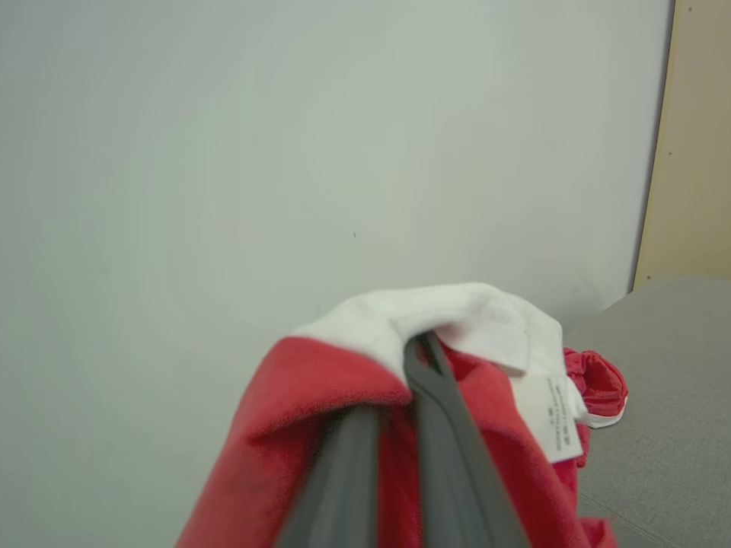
[request] Say the depth of the point at <118, 504>.
A. 0.35 meters
B. 0.52 meters
C. 0.79 meters
[reply] B.
[request] The point at <634, 393> is how far from the camera?
A. 0.35 meters
B. 0.54 meters
[reply] B.
[request] Depth estimate for the point at <595, 413>, please.
A. 1.33 meters
B. 0.81 meters
C. 0.49 meters
D. 0.30 meters
[reply] C.
[request] From the camera, how far is the point at <39, 68>?
A. 0.22 meters
B. 0.72 meters
C. 0.40 meters
[reply] C.
[request] Distance of the point at <516, 93> from the lens?
A. 0.86 meters
B. 0.56 meters
[reply] A.
[request] Range to the point at <194, 122>?
A. 0.29 meters
B. 0.50 meters
[reply] B.
